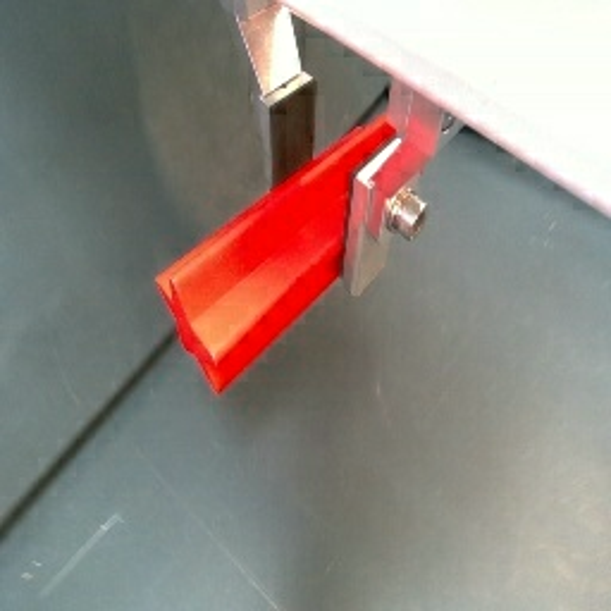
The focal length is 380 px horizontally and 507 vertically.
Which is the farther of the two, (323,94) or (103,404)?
(323,94)

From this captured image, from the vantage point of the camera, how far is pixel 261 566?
5.23 inches

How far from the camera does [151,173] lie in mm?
172

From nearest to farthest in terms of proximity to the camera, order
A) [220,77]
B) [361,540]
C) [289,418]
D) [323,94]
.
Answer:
[361,540]
[289,418]
[220,77]
[323,94]

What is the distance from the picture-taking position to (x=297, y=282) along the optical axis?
128 millimetres

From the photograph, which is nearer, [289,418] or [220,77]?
[289,418]

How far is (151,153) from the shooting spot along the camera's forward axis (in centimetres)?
17.2

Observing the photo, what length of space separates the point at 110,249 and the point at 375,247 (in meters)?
0.112

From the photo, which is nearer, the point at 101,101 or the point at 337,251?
the point at 337,251

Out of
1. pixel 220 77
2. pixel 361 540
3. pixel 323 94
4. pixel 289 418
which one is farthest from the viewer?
pixel 323 94

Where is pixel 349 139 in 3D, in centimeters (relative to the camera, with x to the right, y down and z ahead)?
(2.0, -5.0, 14.7)

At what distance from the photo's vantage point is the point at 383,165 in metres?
0.117

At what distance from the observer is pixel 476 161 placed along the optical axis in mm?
247

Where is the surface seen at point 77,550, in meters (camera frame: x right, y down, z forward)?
(-0.081, 0.067, 0.136)

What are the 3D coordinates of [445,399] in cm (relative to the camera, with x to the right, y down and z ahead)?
(6.4, 3.0, 16.3)

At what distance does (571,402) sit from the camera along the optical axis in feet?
0.529

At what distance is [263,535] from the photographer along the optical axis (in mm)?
138

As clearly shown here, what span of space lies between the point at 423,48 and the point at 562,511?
14.0 cm

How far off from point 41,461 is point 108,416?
0.088 feet

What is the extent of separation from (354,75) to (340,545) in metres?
0.224

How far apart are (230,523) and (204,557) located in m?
0.012

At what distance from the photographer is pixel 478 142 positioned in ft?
0.847

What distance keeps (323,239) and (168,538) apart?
0.101 meters
